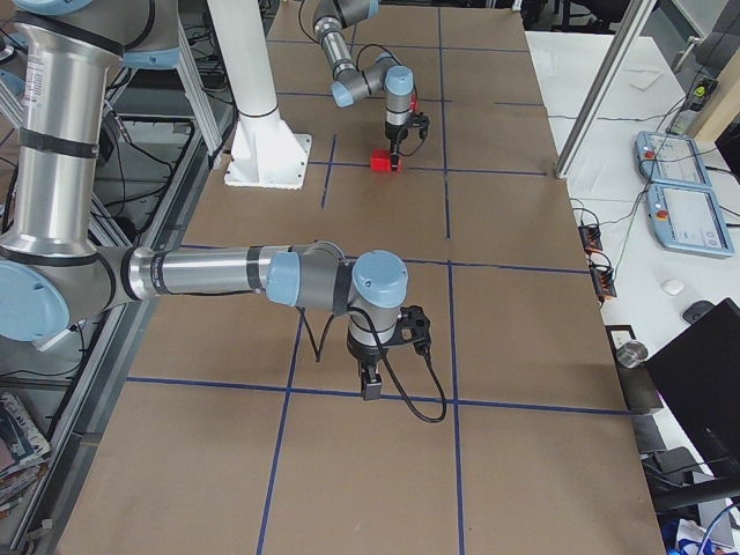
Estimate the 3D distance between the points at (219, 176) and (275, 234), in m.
0.34
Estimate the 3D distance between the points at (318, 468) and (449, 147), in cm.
113.6
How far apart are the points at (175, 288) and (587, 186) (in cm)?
144.9
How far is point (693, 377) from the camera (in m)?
0.87
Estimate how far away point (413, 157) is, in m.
1.50
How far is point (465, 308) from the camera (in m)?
1.15
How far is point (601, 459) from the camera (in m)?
0.93
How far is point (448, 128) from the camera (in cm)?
159.2
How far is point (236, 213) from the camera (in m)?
1.35
